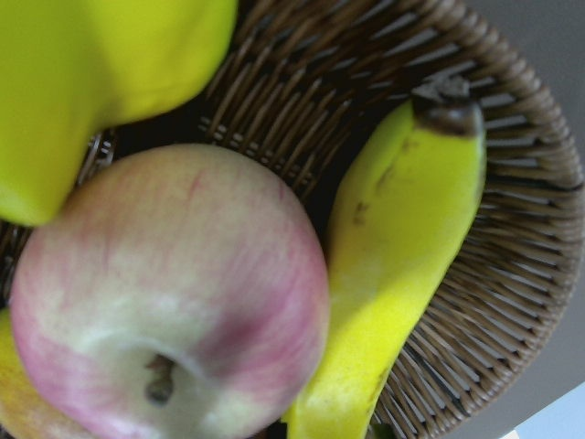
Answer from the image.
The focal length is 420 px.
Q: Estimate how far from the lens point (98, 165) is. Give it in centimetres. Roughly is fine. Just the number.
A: 15
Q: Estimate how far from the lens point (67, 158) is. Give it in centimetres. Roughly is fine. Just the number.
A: 9
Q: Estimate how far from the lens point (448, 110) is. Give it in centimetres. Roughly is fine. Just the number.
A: 10
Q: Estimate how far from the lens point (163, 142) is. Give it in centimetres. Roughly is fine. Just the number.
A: 14
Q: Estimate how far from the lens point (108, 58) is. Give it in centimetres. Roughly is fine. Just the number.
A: 8
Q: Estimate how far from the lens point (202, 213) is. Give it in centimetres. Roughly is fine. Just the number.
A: 9
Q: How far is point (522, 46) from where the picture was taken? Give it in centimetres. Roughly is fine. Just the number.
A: 13
